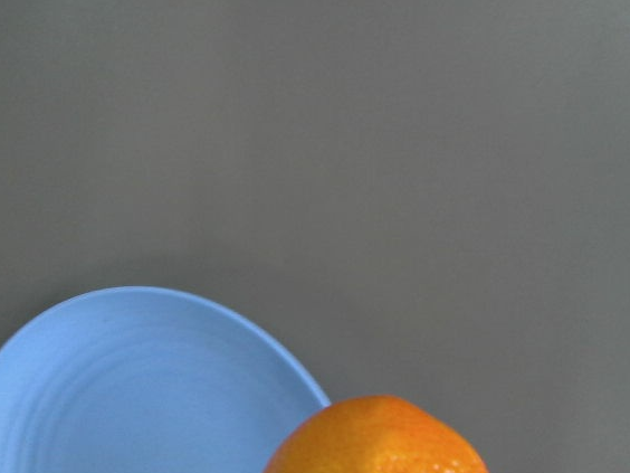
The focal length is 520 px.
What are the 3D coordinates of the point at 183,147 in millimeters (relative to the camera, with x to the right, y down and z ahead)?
(-72, -49, 286)

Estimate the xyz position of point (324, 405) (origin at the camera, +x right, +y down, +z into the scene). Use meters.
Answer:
(0.004, 0.078, 0.239)

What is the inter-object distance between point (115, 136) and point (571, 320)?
257 mm

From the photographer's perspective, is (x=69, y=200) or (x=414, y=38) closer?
(x=414, y=38)

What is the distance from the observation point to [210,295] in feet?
0.909

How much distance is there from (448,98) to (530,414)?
0.499 feet

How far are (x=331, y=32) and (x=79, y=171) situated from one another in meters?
0.164

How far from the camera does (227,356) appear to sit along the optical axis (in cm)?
26.0

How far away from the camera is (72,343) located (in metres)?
0.278

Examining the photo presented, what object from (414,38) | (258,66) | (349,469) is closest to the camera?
(349,469)

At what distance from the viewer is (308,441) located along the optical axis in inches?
5.46

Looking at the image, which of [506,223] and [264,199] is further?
[264,199]

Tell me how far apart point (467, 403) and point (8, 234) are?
276 millimetres

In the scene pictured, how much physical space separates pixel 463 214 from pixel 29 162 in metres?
0.253

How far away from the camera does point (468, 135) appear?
0.246 metres

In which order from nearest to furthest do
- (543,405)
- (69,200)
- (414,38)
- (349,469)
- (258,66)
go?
(349,469) < (543,405) < (414,38) < (258,66) < (69,200)

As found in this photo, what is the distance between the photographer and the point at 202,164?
282mm

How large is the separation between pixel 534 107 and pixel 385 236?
0.092m

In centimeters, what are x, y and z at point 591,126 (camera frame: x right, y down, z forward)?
(12.6, -5.0, 23.1)

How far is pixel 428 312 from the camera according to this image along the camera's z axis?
9.73 inches

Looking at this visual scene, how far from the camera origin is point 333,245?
0.858 feet

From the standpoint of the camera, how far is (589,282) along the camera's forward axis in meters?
0.228

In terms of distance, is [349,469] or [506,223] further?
[506,223]
